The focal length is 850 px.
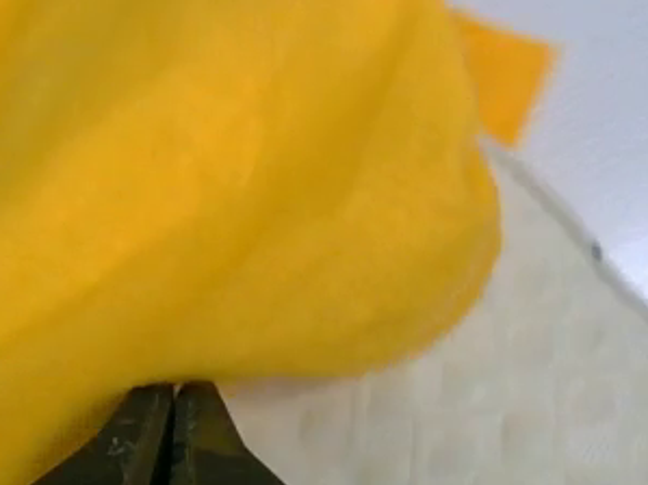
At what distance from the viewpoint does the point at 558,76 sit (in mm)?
292

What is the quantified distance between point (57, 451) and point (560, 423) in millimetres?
139

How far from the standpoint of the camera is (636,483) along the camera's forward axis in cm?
23.5

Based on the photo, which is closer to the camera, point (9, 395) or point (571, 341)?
point (9, 395)

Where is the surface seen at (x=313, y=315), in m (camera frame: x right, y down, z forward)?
(-0.003, 0.015, 0.181)

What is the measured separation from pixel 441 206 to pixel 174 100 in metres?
0.063

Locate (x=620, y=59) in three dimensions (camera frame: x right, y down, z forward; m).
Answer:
(0.094, -0.059, 0.294)

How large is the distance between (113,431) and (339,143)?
0.316ft

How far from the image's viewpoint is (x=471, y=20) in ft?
0.925

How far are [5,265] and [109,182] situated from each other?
0.089ft

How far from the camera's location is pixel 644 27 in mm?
297

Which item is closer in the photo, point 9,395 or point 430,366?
point 9,395

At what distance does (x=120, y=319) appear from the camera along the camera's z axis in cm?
16.5

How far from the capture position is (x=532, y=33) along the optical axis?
0.296m

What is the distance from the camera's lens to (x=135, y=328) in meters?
0.165

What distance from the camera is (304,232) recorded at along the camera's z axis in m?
0.182
